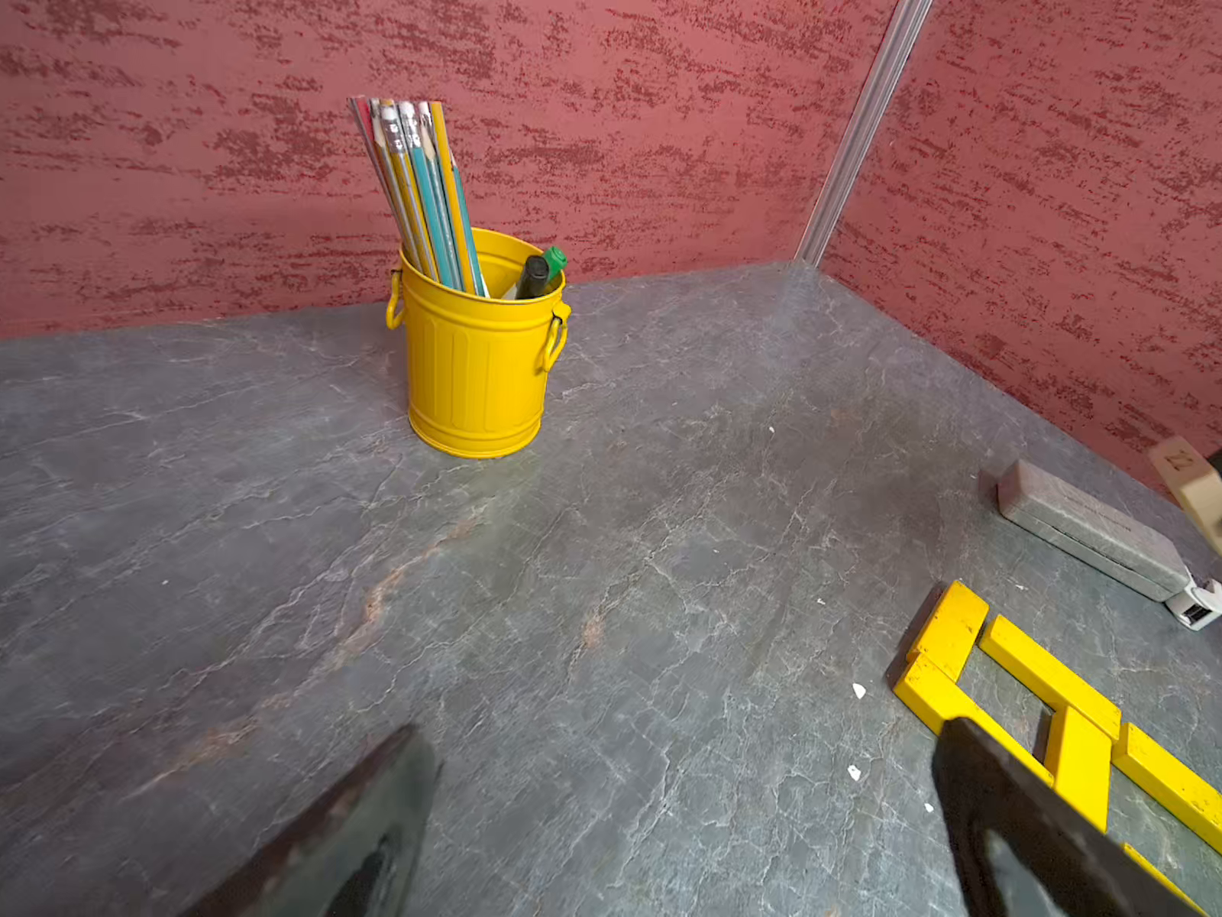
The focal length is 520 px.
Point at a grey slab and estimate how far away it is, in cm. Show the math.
Pixel: (1093, 529)
Opposite edges: (1084, 563), (1114, 508)
Apparent span = sqrt((1114 - 1084)^2 + (563 - 508)^2) = 63 px
Actual span ≈ 6.4 cm
Depth = focal length * actual span / apparent span = 520 * 6.4 / 63 = 52.8 cm
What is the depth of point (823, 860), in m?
0.248
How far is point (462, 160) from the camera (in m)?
0.447
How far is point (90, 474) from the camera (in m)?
0.274
